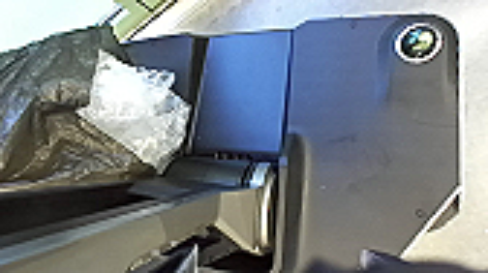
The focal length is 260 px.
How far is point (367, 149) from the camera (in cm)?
36.6
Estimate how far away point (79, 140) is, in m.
0.31
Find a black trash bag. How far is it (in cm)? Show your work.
Location: (59, 152)
Opposite edges: (48, 39), (77, 184)
Size in pixels = sqrt((77 - 48)^2 + (184 - 39)^2) = 148 px
Actual size ≈ 17.5 cm
Depth = focal length * actual size / size in pixels = 260 * 17.5 / 148 = 30.7 cm
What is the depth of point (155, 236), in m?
0.19
